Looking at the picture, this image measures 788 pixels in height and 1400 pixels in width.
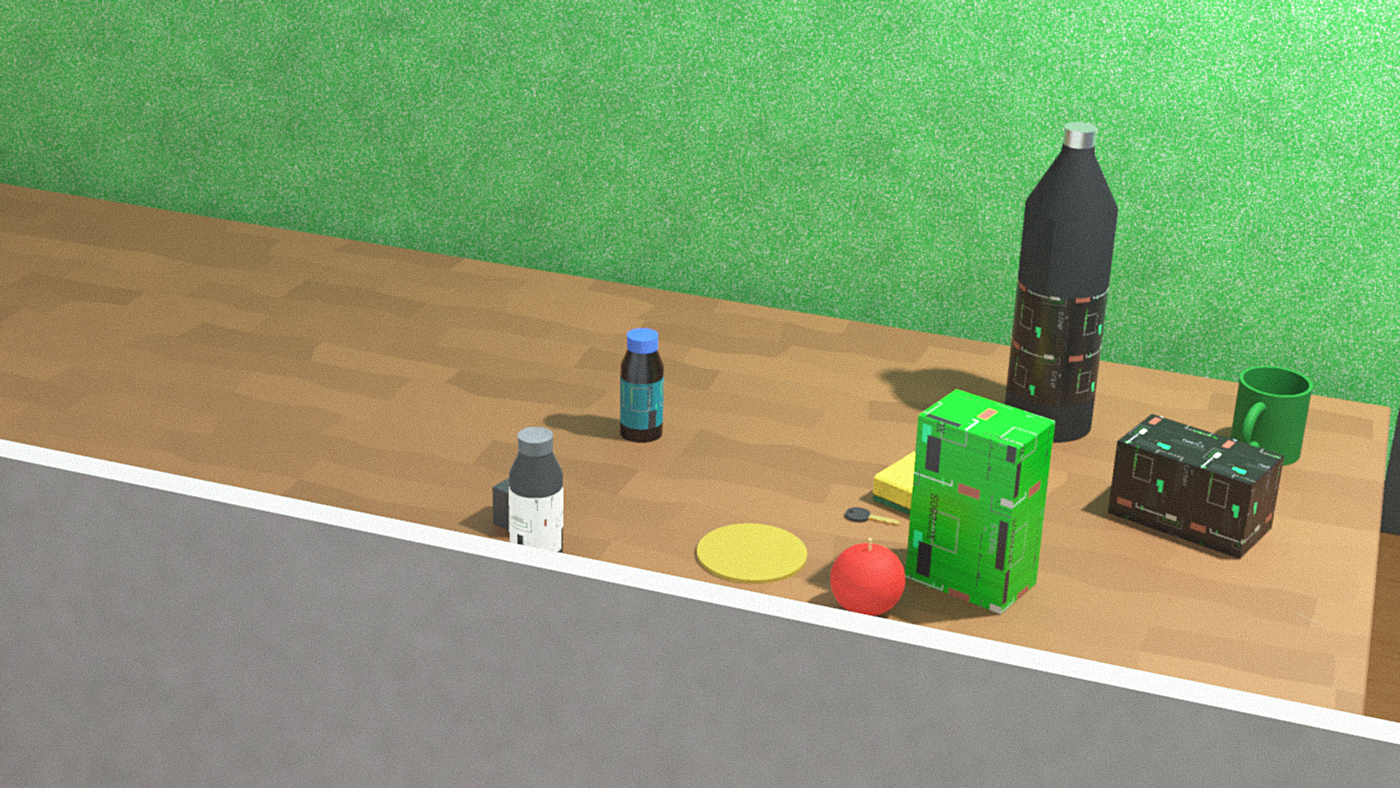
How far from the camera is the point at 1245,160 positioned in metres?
2.085

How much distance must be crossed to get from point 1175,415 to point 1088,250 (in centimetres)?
24.6

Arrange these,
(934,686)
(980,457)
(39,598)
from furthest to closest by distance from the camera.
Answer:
(980,457) > (39,598) > (934,686)

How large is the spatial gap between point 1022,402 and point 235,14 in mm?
1061

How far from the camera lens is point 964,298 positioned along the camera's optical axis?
2251 mm

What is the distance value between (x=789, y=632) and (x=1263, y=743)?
284 millimetres

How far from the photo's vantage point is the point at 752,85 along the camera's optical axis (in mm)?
2229

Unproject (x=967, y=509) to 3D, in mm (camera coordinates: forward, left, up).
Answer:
(1701, -224, -97)

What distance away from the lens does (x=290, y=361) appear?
6.975 feet

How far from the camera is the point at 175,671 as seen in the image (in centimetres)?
142.7

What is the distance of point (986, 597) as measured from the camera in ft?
5.648

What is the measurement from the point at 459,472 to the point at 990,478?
0.526 metres

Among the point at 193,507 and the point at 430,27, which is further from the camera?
the point at 430,27

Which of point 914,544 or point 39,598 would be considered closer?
point 39,598

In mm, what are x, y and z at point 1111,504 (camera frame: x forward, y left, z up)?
(1874, -379, -102)

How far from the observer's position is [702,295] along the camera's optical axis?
235.8cm

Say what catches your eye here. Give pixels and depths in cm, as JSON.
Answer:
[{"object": "bottle", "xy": [536, 493], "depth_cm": 172.8}, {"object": "mug", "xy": [1272, 410], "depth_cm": 194.6}]

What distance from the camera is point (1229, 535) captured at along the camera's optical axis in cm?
180.9
